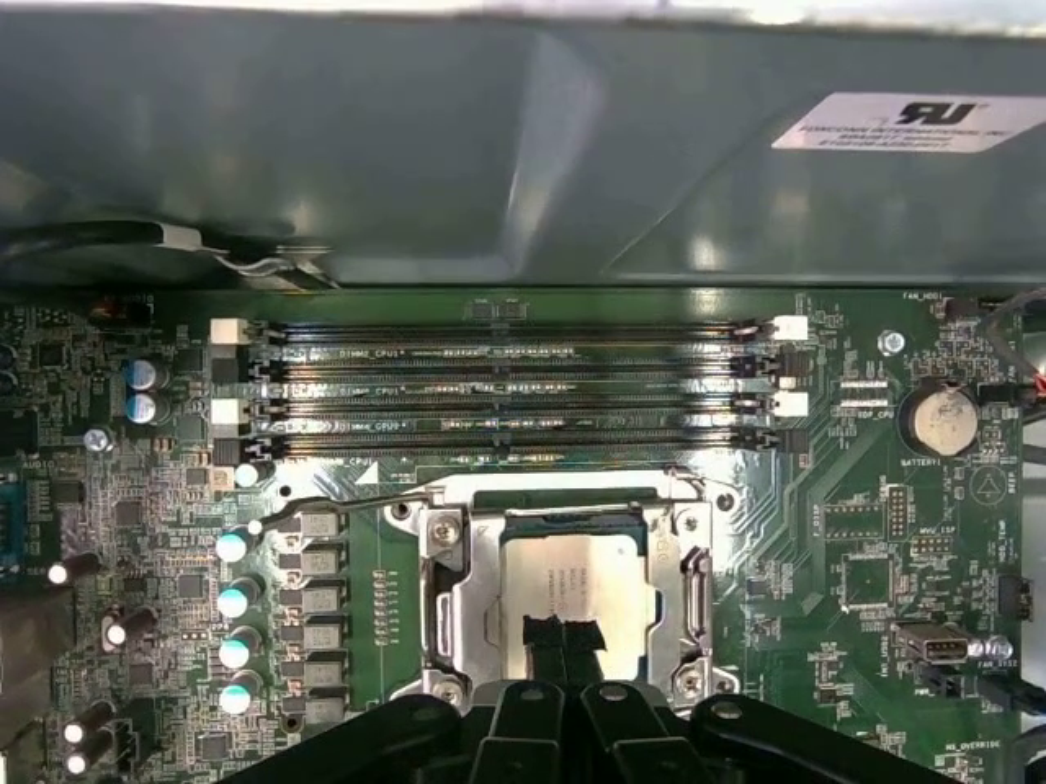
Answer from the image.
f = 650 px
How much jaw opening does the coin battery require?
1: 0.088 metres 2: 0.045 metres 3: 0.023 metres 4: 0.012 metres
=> 3
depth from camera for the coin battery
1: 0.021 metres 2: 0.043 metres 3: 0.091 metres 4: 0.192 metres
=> 4
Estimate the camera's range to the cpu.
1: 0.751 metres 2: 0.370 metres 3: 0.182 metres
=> 3
